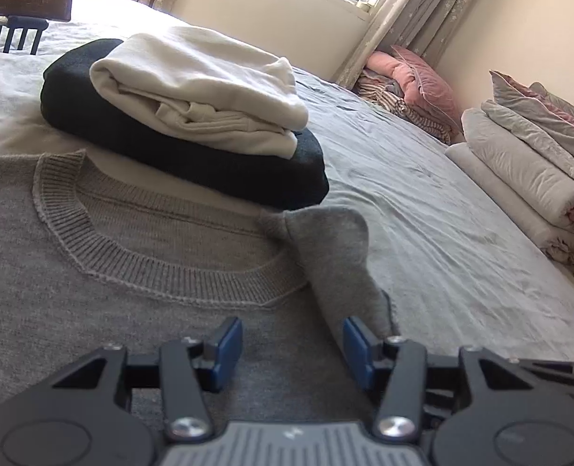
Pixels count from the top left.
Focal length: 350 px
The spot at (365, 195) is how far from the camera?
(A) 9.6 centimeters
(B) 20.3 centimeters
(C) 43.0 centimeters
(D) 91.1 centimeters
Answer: C
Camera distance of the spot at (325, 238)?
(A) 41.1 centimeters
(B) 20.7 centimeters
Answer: B
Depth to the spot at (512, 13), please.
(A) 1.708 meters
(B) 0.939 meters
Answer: A
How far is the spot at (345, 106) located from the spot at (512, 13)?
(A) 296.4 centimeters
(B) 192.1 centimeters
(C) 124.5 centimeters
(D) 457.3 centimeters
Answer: B
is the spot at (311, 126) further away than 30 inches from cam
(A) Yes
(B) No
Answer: B
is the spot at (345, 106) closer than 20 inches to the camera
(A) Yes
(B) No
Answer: B
